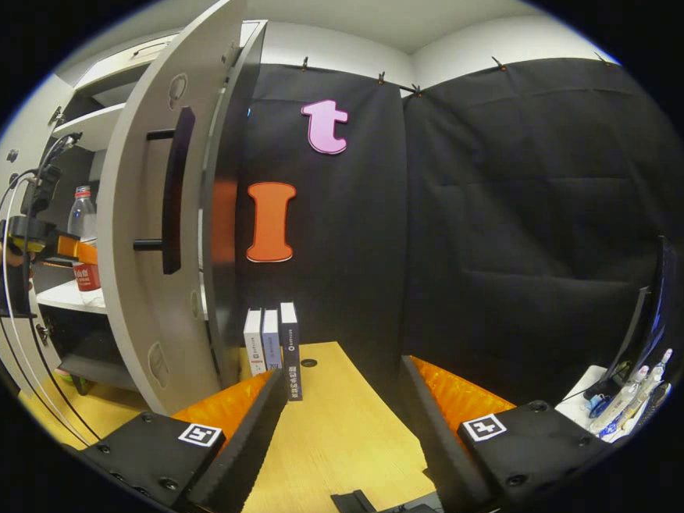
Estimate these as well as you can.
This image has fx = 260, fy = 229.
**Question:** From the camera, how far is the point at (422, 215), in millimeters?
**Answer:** roughly 1029 millimeters

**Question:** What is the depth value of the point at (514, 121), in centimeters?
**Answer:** roughly 65.2 centimeters

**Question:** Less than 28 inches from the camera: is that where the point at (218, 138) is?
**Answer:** yes

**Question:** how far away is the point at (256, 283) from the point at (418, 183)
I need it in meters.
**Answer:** roughly 0.840 meters

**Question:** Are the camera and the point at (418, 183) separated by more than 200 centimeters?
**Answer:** no

